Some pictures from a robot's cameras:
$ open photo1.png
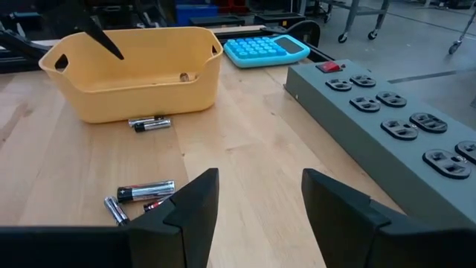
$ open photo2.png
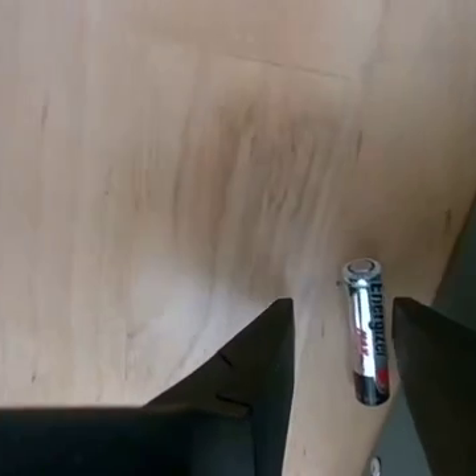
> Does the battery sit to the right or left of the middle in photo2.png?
right
